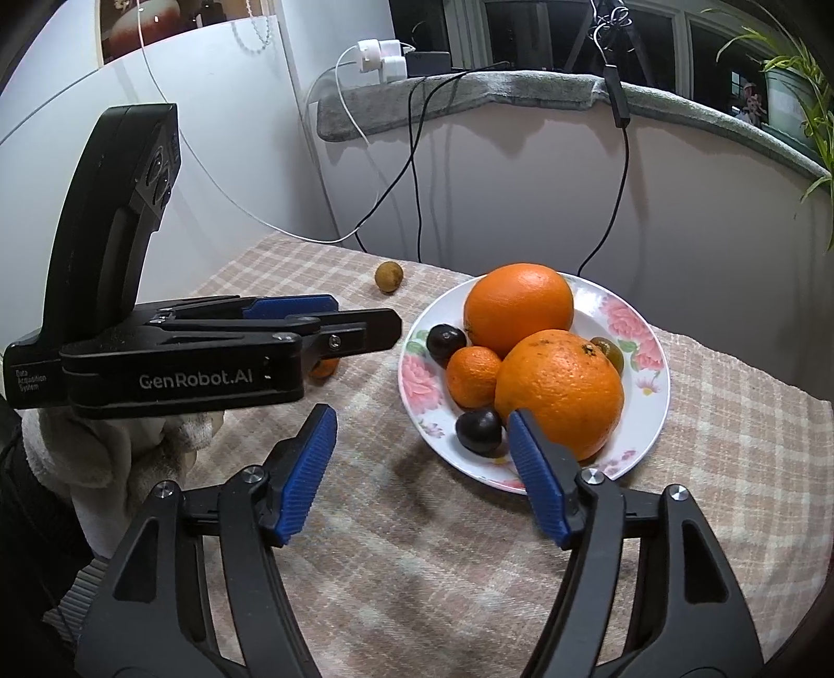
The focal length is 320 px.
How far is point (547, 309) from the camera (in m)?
0.183
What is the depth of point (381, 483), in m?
0.179
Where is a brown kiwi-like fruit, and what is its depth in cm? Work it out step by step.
Pixel: (388, 276)
Endpoints: (383, 293), (393, 261)
Size in the image = √((393 − 383)² + (293 − 261)²) = 34 px
Real size ≈ 3.2 cm
Distance from the camera = focal length × real size / size in the image = 320 × 3.2 / 34 = 30.1 cm
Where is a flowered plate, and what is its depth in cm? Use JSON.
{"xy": [654, 386], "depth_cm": 16.0}
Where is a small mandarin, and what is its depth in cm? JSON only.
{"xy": [471, 375], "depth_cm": 18.0}
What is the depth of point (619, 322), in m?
0.205
